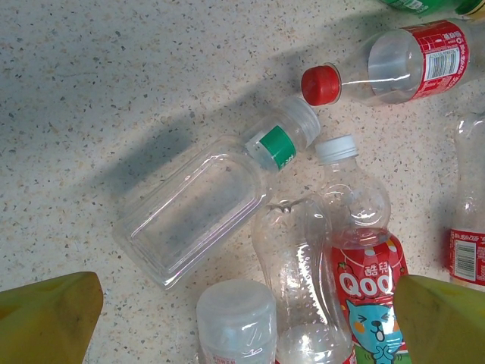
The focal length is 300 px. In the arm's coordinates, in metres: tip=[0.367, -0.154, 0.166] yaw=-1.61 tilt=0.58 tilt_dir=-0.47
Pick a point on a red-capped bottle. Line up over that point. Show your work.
Red-capped bottle: at (394, 68)
Where the gripper would land: (206, 242)
Offset right in the image ≈ 0.146 m
Offset up in the image ≈ 0.130 m
Image right, in the arm's axes = (cos(yaw), sin(yaw)) = (cos(-1.61), sin(-1.61)) = (-0.039, -0.999)
Image up, in the arm's axes = (-sin(yaw), cos(yaw)) = (0.999, -0.039)
Move = offset right × image right + offset up × image up = 0.146 × (-0.039, -0.999) + 0.130 × (0.999, -0.039) = (0.124, -0.151) m
Goal = tip + move = (0.367, -0.154) + (0.124, -0.151) = (0.491, -0.305) m
Distance to move = √(0.124² + (-0.151)²) = 0.195 m
Already lined up (within 0.02 m)? 0.195 ≥ 0.02, so no
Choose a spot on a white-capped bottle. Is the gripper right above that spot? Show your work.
White-capped bottle: at (236, 319)
Where the gripper would land: (206, 242)
Offset right in the image ≈ 0.020 m
Offset up in the image ≈ -0.049 m
Image right, in the arm's axes = (cos(yaw), sin(yaw)) = (cos(-1.61), sin(-1.61)) = (-0.039, -0.999)
Image up, in the arm's axes = (-sin(yaw), cos(yaw)) = (0.999, -0.039)
Move = offset right × image right + offset up × image up = 0.020 × (-0.039, -0.999) + (-0.049) × (0.999, -0.039) = (-0.050, -0.018) m
Goal = tip + move = (0.367, -0.154) + (-0.050, -0.018) = (0.317, -0.172) m
Distance to move = √((-0.050)² + (-0.018)²) = 0.053 m
Lined up (within 0.02 m)? 0.053 ≥ 0.02, so no
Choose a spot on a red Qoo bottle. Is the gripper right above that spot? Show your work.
Red Qoo bottle: at (368, 277)
Where the gripper would land: (206, 242)
Offset right in the image ≈ 0.118 m
Offset up in the image ≈ -0.029 m
Image right, in the arm's axes = (cos(yaw), sin(yaw)) = (cos(-1.61), sin(-1.61)) = (-0.039, -0.999)
Image up, in the arm's axes = (-sin(yaw), cos(yaw)) = (0.999, -0.039)
Move = offset right × image right + offset up × image up = 0.118 × (-0.039, -0.999) + (-0.029) × (0.999, -0.039) = (-0.034, -0.117) m
Goal = tip + move = (0.367, -0.154) + (-0.034, -0.117) = (0.333, -0.271) m
Distance to move = √((-0.034)² + (-0.117)²) = 0.122 m
Lined up (within 0.02 m)? 0.122 ≥ 0.02, so no
